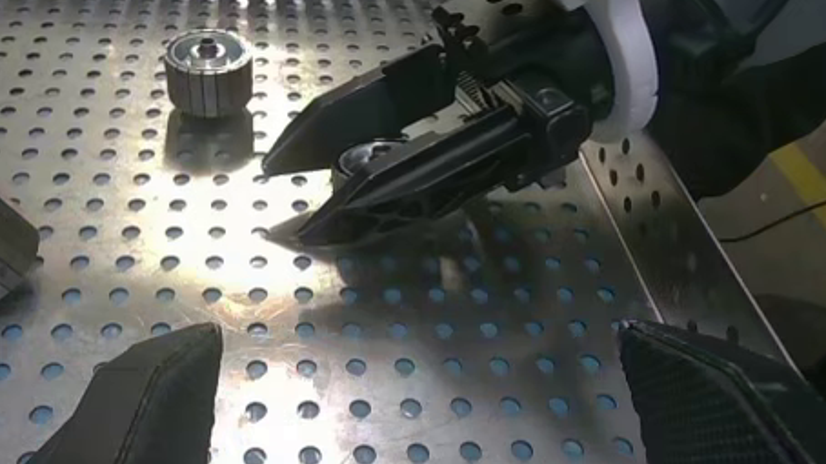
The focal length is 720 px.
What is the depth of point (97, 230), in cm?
25.3
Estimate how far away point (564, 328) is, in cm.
23.5
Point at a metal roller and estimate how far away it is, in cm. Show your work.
Location: (206, 60)
Edge pixels: (208, 30), (208, 117)
Span in the image = 117 - 30 = 87 px
Actual span ≈ 3.6 cm
Depth = focal length × actual span / span in the image = 720 × 3.6 / 87 = 29.8 cm
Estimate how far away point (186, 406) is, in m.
0.088
